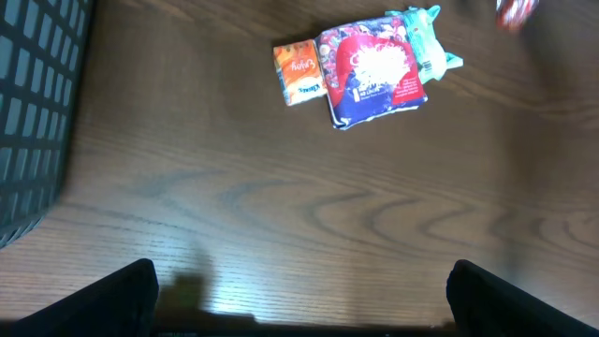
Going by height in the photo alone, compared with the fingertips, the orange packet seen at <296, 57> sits higher.
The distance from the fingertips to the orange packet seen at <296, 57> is 34 cm.
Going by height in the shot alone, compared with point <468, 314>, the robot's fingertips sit higher.
